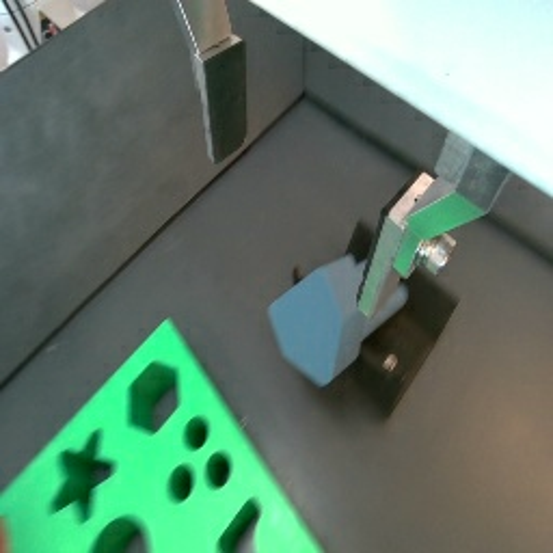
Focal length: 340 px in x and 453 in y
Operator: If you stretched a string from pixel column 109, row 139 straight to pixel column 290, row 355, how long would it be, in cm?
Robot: 32.4 cm.
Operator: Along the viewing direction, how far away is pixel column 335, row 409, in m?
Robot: 0.333 m.
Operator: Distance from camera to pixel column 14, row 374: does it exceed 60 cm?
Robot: No.
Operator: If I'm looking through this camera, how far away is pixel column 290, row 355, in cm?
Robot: 26.9 cm.
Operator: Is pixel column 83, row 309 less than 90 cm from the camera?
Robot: Yes.
